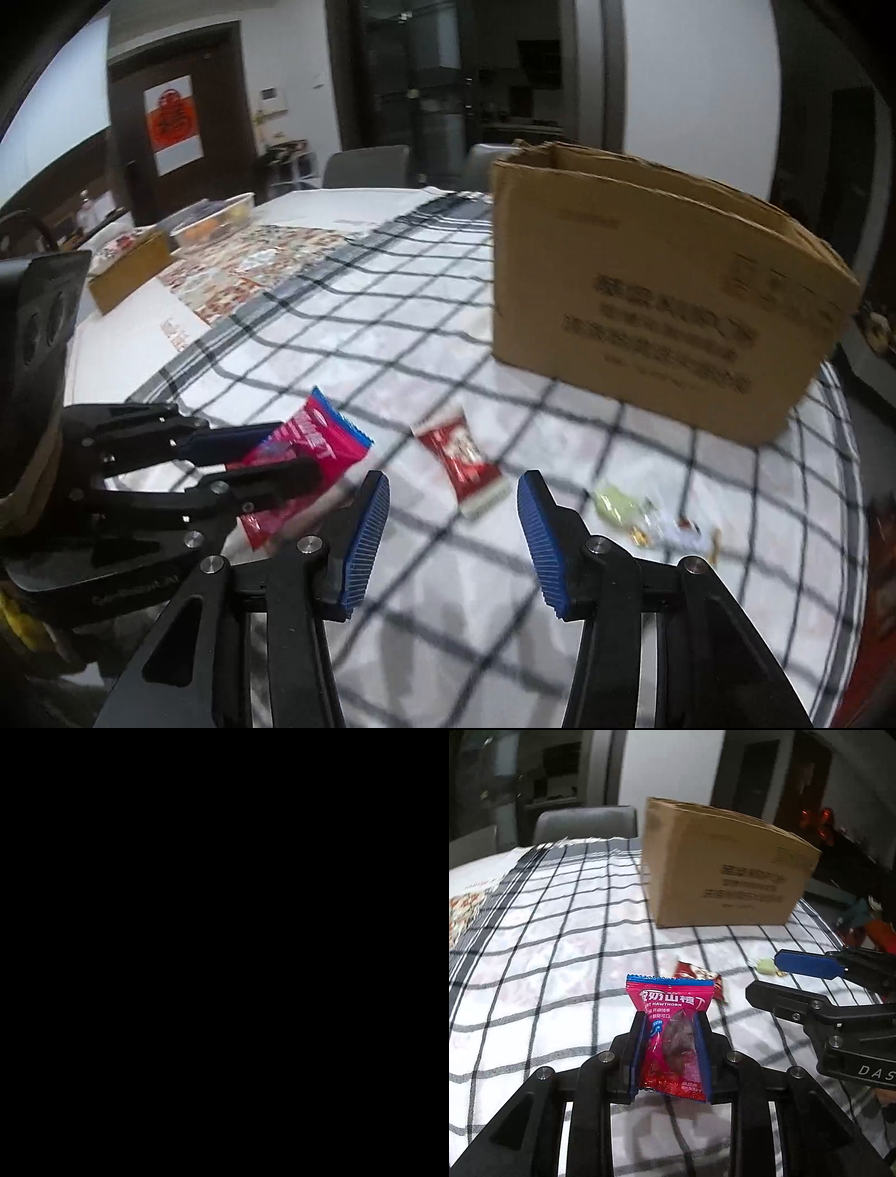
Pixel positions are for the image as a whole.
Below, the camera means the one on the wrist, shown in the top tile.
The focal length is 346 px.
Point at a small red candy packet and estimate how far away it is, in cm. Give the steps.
Location: (463, 454)
Opposite edges: (435, 419), (488, 503)
Size in pixels = sqrt((488 - 435)^2 + (503 - 419)^2) = 99 px
Actual size: about 5.9 cm
Distance = focal length * actual size / size in pixels = 346 * 5.9 / 99 = 20.6 cm
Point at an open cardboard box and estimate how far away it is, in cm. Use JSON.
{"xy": [644, 292], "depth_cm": 16.6}
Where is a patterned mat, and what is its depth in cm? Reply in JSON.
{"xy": [247, 281], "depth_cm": 44.7}
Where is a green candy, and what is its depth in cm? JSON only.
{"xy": [617, 501], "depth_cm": 16.9}
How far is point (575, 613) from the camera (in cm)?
6.1
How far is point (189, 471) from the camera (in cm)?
20.5
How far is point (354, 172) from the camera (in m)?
0.85
